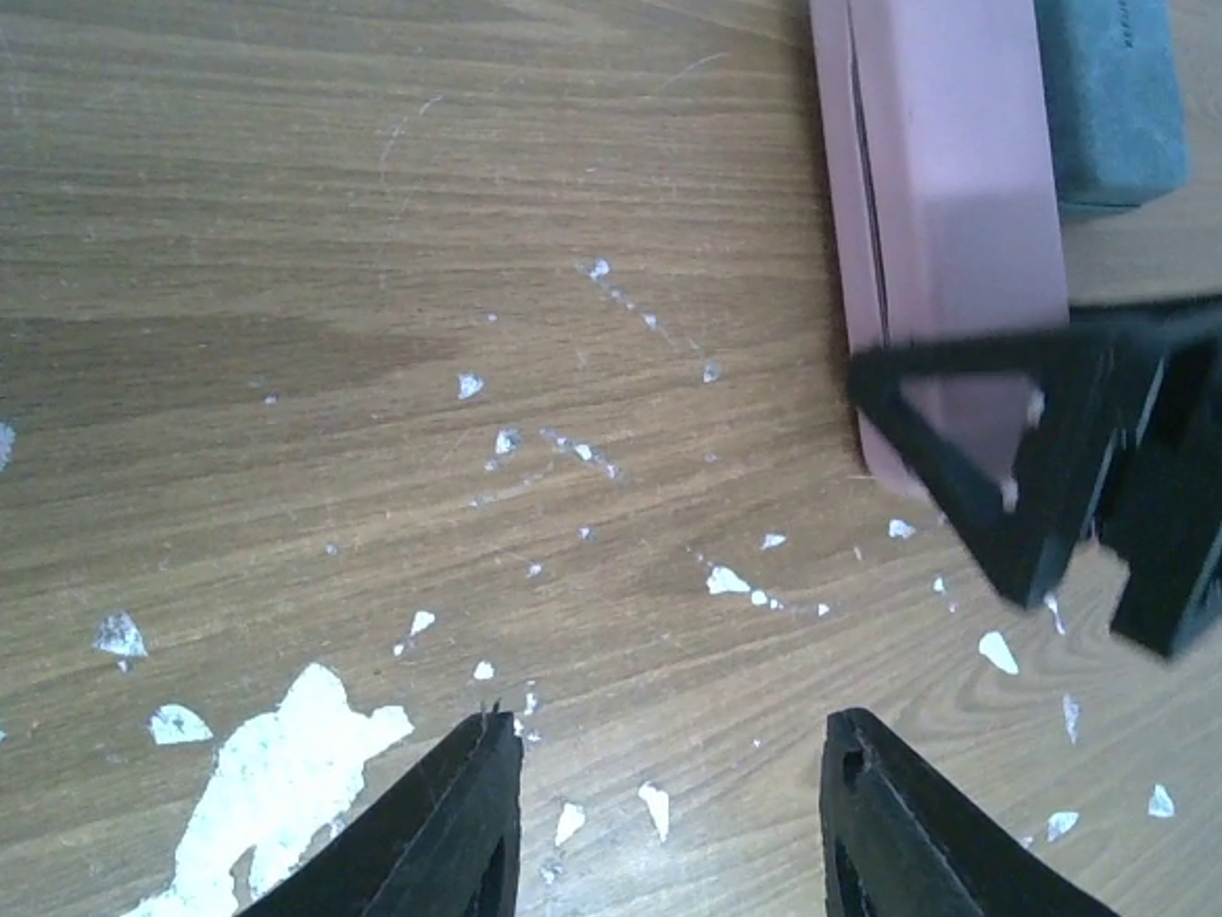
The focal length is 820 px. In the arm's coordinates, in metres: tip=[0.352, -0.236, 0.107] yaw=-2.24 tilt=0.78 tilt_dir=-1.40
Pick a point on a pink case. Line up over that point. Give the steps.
Pink case: pixel (941, 34)
Spot straight below the gripper: (430, 675)
Gap right in the image ~ 0.118 m
Gap up in the image ~ 0.159 m
Image right, in the arm's axes = (cos(yaw), sin(yaw)) = (cos(-2.24), sin(-2.24)) = (-0.620, -0.784)
Image up, in the arm's axes = (-sin(yaw), cos(yaw)) = (0.784, -0.620)
Move = gap right * image right + gap up * image up = 0.118 * (-0.620, -0.784) + 0.159 * (0.784, -0.620) = (0.051, -0.191) m
New position = tip + move = (0.352, -0.236) + (0.051, -0.191) = (0.403, -0.427) m
Distance to move = sqrt(0.051**2 + (-0.191)**2) = 0.198 m
Already lined up (within 0.02 m)? 0.198 >= 0.02, so no
